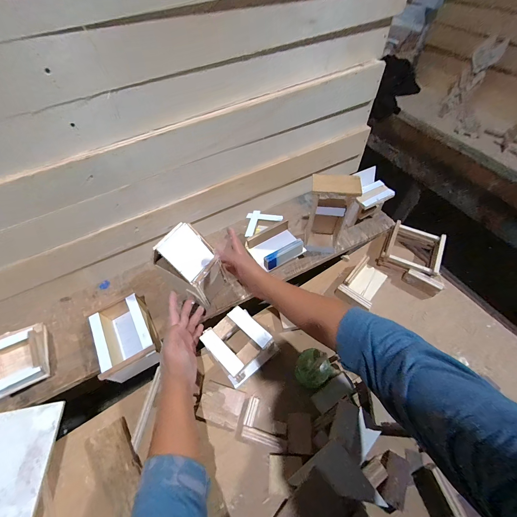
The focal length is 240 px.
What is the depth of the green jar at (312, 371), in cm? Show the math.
Edge pixels: (314, 348), (314, 389)
True span: about 7.7 cm
Span in pixels = 389 - 348 = 41 px
Distance = focal length * true span / span in pixels = 240 * 7.7 / 41 = 45.1 cm
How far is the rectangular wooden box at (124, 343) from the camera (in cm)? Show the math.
Edge pixels: (109, 307), (136, 375)
True span: about 14.6 cm
Span in pixels = sqrt((136 - 109)^2 + (375 - 307)^2) = 73 px
Distance = focal length * true span / span in pixels = 240 * 14.6 / 73 = 48.0 cm
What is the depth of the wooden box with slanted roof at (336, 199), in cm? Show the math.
Edge pixels: (338, 174), (326, 253)
True span: about 17.5 cm
Span in pixels = sqrt((338 - 326)^2 + (253 - 174)^2) = 80 px
Distance = focal length * true span / span in pixels = 240 * 17.5 / 80 = 52.5 cm
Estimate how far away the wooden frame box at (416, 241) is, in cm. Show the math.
Edge pixels: (384, 240), (442, 258)
True span: about 14.0 cm
Span in pixels = sqrt((442 - 384)^2 + (258 - 240)^2) = 61 px
Distance = focal length * true span / span in pixels = 240 * 14.0 / 61 = 55.1 cm
